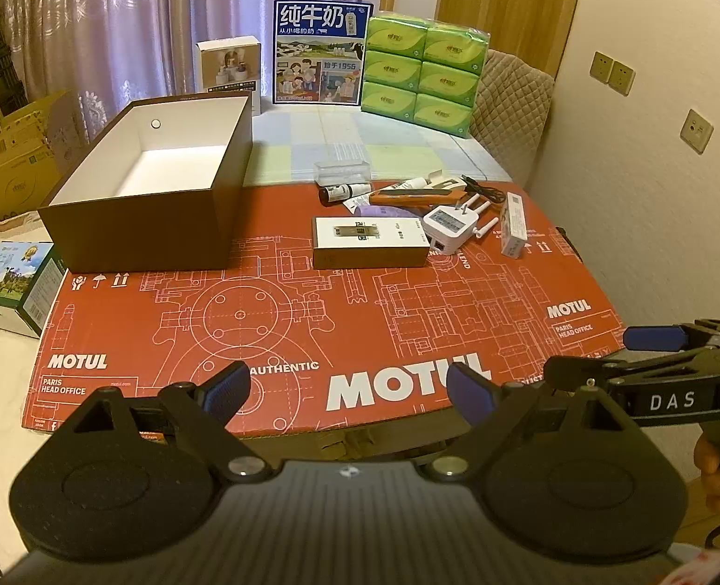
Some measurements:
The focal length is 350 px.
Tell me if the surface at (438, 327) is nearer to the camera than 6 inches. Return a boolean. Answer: False
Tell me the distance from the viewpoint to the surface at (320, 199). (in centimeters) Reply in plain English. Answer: Along the camera's viewing axis, the surface at (320, 199) is 52 centimeters out.
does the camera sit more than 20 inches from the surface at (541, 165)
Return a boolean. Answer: True
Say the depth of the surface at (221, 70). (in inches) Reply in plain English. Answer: From the lens, the surface at (221, 70) is about 23 inches away.
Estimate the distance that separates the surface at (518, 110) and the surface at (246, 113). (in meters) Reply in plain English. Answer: The surface at (518, 110) and the surface at (246, 113) are 0.86 meters apart.
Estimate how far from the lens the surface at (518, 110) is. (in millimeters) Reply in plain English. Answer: The surface at (518, 110) sits 912 millimeters from the camera.
